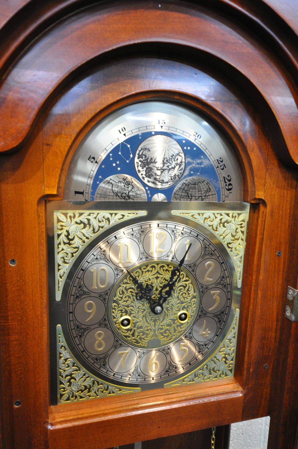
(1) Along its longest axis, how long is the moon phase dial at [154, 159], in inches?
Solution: 9.1
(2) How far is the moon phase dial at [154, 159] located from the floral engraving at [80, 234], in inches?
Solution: 5.8
